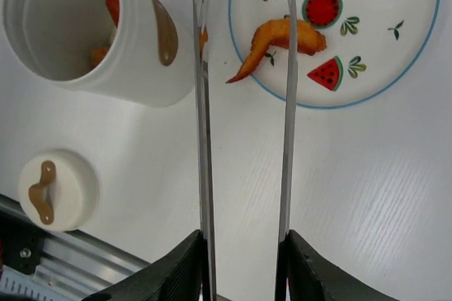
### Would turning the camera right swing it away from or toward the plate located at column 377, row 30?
toward

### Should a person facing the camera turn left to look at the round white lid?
no

